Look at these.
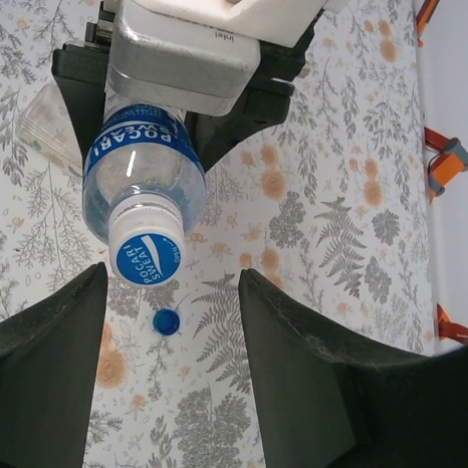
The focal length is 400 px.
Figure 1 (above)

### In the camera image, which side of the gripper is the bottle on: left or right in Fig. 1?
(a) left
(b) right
a

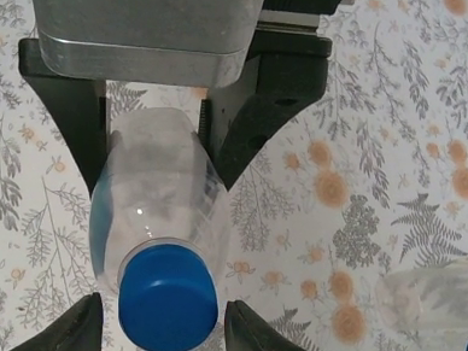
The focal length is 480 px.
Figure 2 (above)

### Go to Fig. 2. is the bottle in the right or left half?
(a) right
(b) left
b

